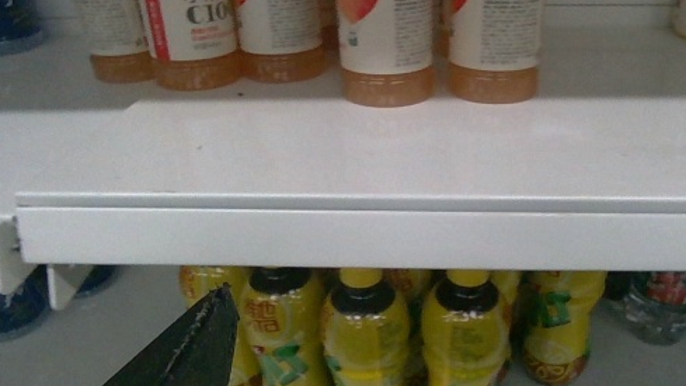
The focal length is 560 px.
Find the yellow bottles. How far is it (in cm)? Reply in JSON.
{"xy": [368, 375], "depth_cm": 41.3}
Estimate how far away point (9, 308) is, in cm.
59.0
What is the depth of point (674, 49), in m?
0.489
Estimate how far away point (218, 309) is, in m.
0.091
